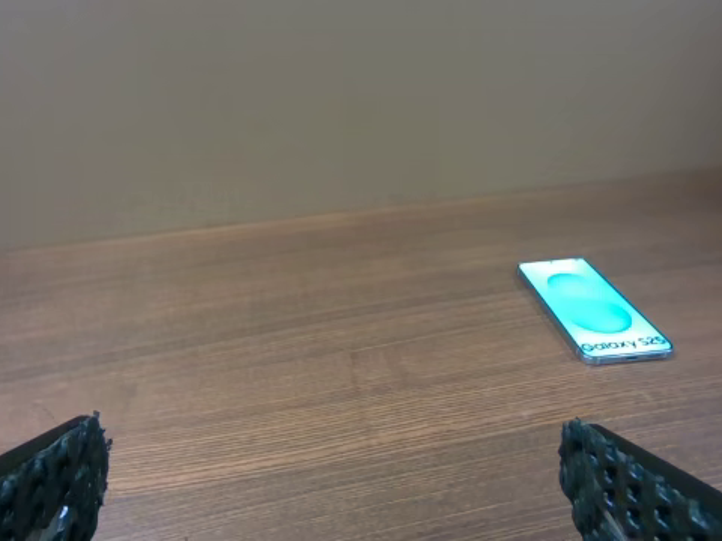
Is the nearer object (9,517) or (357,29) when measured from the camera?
(9,517)

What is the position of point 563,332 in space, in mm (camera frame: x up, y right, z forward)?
(-50, 163, 399)

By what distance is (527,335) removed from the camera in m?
0.40

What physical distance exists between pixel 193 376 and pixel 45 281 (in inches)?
9.86

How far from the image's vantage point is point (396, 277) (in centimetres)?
48.5

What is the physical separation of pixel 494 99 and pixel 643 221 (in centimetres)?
22.7

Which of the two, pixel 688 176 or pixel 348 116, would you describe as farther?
pixel 688 176

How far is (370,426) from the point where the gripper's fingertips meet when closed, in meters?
0.23

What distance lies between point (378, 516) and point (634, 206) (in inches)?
20.78

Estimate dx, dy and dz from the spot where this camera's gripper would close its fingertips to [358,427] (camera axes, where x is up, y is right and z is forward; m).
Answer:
(-0.069, 0.003, 0.224)

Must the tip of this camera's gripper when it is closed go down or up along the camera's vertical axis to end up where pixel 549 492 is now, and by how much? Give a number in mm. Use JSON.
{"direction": "down", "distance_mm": 90}

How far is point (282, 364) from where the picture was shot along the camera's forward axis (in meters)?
0.38

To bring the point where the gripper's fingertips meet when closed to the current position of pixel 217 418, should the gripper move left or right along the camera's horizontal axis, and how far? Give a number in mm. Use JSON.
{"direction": "left", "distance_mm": 93}

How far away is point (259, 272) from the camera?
499 millimetres

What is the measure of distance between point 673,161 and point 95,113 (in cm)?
75.7

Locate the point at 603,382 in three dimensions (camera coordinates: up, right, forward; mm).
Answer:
(-79, 172, 350)

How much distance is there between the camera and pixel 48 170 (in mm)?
533

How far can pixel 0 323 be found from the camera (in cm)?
43.3

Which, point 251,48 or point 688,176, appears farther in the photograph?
point 688,176

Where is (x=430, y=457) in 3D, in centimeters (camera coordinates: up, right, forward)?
(-11.4, 4.2, 29.8)

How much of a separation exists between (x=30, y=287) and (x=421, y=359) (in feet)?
1.33

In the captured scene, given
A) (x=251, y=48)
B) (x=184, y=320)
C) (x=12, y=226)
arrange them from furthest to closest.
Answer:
1. (x=12, y=226)
2. (x=251, y=48)
3. (x=184, y=320)

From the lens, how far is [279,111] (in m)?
0.56

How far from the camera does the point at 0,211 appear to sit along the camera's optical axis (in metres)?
0.54

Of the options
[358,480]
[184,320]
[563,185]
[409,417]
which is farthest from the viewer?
[563,185]

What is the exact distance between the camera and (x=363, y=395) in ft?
1.13

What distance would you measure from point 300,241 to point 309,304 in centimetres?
13.2
